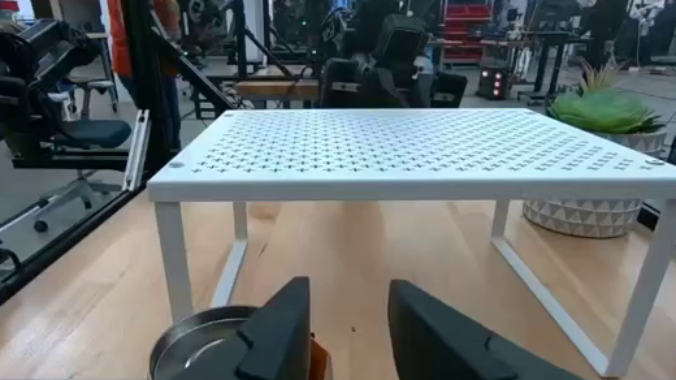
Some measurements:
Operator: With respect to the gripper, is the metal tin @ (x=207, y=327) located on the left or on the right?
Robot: Left.
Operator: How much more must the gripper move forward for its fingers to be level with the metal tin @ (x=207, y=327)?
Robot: ~96 mm.
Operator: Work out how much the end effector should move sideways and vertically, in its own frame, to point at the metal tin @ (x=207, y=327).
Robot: 68 mm left / 74 mm down.
